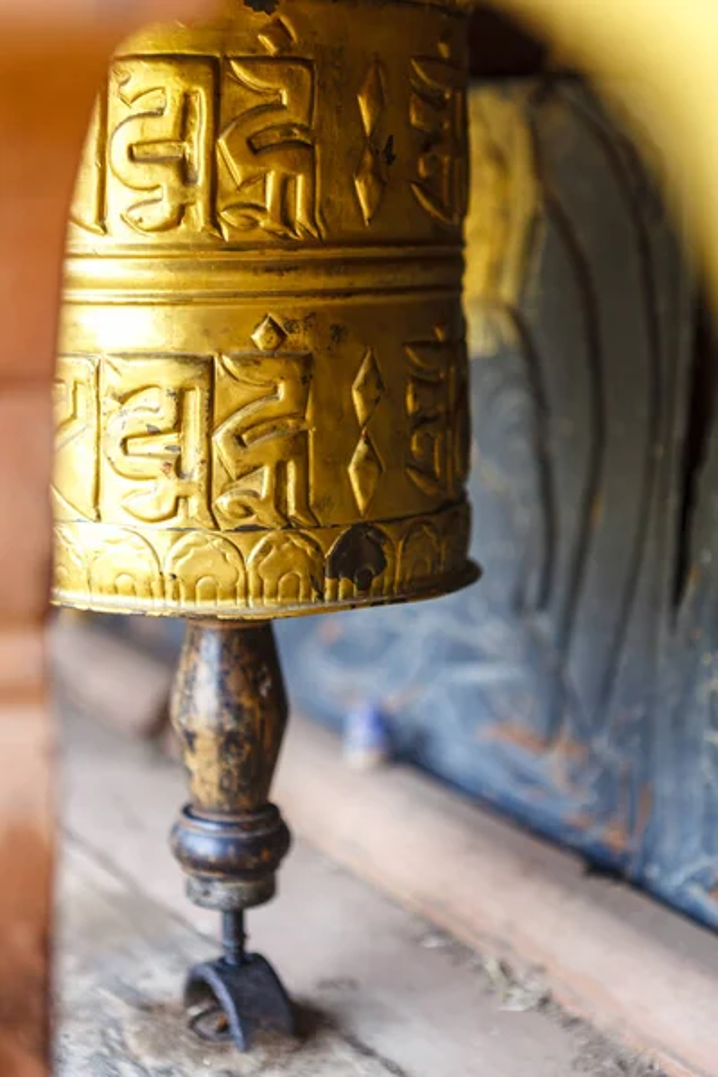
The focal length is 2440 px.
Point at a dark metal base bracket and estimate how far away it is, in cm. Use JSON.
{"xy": [237, 993], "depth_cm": 100.1}
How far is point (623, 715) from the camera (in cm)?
118.4
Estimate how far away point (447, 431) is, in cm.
94.1
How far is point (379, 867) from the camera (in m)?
1.216
